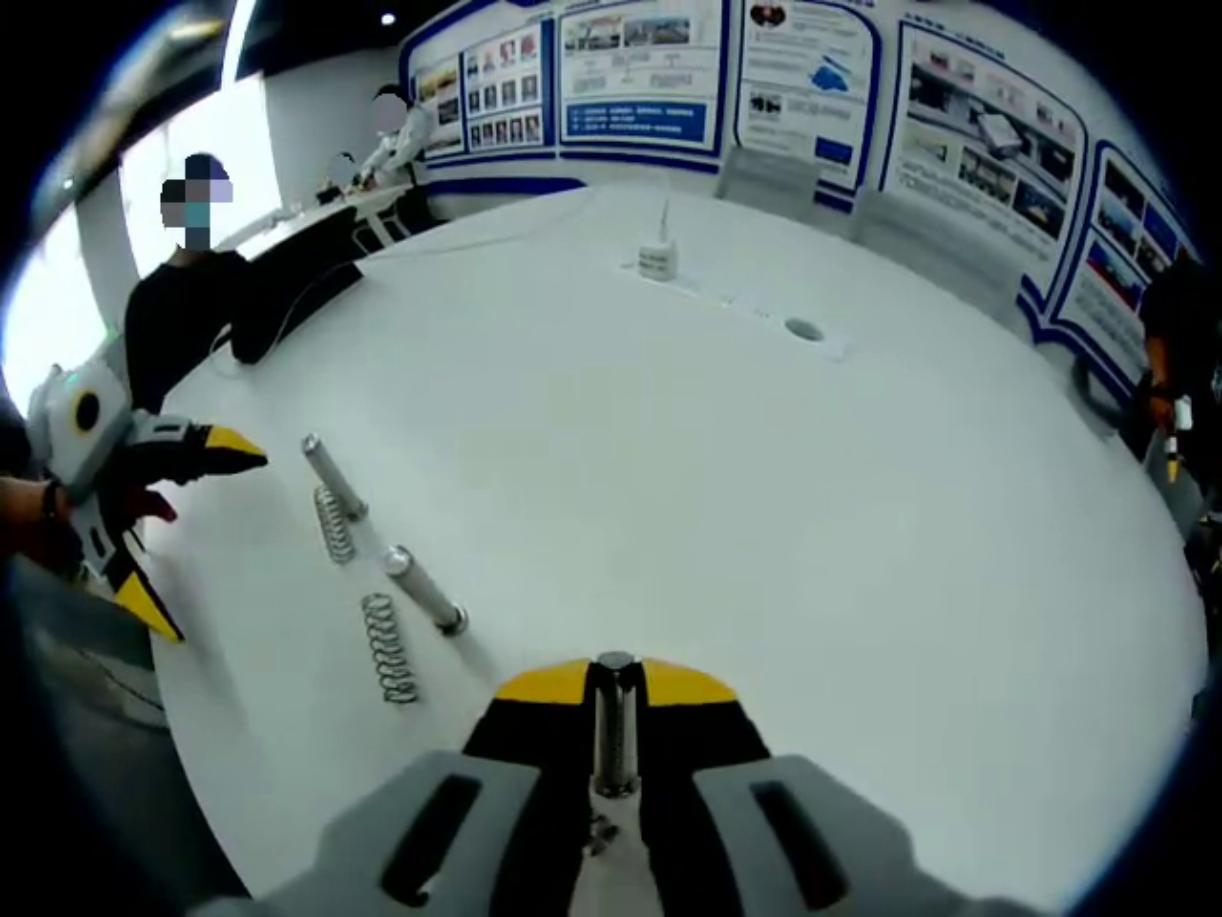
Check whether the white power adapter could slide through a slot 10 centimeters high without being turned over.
yes
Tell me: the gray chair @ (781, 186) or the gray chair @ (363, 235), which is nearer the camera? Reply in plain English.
It's the gray chair @ (781, 186).
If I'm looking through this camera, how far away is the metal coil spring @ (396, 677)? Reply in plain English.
About 14.1 centimeters.
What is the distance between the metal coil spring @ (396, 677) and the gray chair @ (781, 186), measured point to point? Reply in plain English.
Roughly 193.4 centimeters in a straight line.
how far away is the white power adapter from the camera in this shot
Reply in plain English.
About 37.3 centimeters from the camera.
